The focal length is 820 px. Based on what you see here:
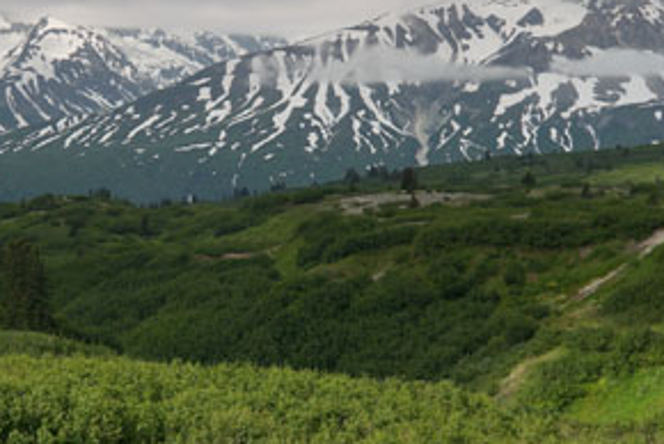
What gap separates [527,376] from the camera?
56.1 metres

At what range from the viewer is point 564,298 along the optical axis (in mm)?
82320

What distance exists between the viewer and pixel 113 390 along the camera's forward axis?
106 feet

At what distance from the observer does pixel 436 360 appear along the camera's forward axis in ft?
261

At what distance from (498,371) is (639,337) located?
36.8ft

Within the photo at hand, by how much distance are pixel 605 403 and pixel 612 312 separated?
18.2 meters

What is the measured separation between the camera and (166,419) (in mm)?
27962

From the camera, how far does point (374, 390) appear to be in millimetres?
39796

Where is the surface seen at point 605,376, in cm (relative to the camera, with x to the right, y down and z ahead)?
(1521, 883, 5229)

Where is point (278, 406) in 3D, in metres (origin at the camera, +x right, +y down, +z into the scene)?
(-2.31, 7.19, 32.80)

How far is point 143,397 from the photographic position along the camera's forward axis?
1281 inches

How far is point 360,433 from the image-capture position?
28910mm

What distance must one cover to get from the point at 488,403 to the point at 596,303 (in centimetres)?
3847

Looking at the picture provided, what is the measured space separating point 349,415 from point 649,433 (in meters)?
10.1

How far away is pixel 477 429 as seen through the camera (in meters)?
30.3

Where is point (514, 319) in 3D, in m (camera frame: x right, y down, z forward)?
(15.51, 8.59, 79.03)
